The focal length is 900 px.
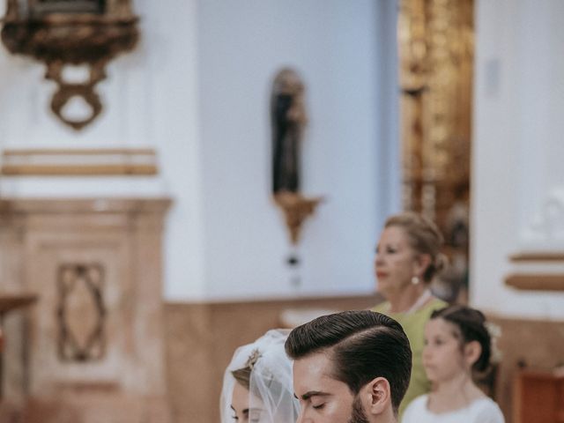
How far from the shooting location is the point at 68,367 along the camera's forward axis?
24.2 ft

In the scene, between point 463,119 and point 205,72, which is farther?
point 463,119

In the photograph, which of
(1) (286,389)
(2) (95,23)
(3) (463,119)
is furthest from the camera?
(3) (463,119)

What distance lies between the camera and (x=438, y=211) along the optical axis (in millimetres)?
11258

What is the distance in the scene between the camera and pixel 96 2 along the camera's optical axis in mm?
7191

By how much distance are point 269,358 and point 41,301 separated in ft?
17.8

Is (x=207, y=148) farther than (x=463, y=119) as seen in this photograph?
No

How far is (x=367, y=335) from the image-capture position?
1.77m

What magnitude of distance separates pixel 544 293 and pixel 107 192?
3620 mm

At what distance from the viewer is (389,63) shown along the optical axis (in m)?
8.20

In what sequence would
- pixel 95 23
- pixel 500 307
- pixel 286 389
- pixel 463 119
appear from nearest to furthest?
pixel 286 389, pixel 500 307, pixel 95 23, pixel 463 119

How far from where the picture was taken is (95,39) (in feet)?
23.6

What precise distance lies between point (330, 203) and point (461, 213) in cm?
353

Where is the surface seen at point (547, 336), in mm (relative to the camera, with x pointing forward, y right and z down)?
(5422, 1592, 747)

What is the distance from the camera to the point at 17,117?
7402mm

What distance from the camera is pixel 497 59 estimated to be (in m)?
5.83

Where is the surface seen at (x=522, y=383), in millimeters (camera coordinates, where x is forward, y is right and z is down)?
(5074, 1347, 966)

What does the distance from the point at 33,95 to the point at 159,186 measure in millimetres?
1267

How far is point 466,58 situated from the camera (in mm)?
11344

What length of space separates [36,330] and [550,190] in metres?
4.20

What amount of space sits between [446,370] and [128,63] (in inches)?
200

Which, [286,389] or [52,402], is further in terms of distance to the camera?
[52,402]

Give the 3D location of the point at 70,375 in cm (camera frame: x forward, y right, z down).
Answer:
(737, -172, 134)
